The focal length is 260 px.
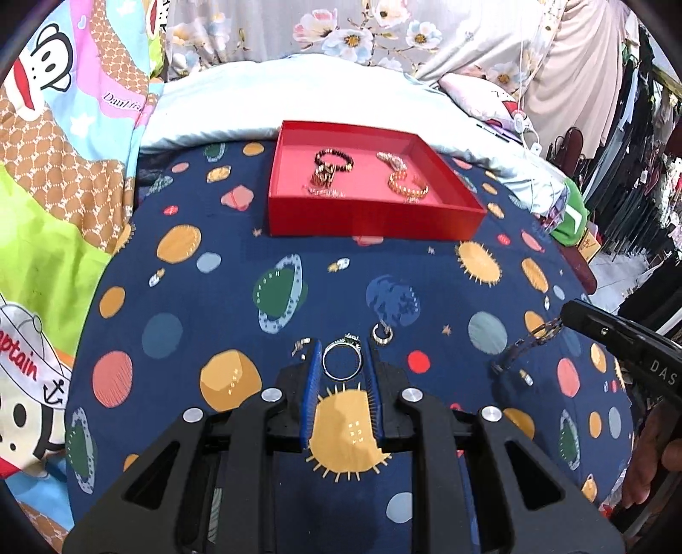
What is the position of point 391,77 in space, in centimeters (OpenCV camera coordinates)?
(22.1, -88.2, 89.9)

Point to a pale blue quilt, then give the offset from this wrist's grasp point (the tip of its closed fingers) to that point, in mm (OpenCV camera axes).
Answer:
[299,98], offset (-97, -447, 370)

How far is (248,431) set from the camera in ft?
0.183

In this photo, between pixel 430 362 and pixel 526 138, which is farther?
pixel 526 138

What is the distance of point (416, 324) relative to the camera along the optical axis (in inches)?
8.75

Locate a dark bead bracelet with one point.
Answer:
(335,159)

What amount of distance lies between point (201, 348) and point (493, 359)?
253mm

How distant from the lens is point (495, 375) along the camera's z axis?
0.198m

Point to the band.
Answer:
(522, 347)

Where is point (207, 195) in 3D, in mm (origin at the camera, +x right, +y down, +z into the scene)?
(-170, -104, 293)

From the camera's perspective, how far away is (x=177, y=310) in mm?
190

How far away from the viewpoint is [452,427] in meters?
0.062

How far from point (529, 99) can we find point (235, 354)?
1.561 meters

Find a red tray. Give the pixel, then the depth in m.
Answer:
[371, 220], 0.257 m

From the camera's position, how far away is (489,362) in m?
0.205

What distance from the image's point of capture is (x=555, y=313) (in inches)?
10.12

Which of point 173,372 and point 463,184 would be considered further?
point 463,184

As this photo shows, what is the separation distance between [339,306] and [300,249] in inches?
2.87

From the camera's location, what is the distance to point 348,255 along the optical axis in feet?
0.841

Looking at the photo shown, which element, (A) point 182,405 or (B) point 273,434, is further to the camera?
(A) point 182,405

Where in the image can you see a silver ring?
(342, 361)

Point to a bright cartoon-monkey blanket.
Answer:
(64,162)

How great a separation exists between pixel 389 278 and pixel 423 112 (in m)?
0.641
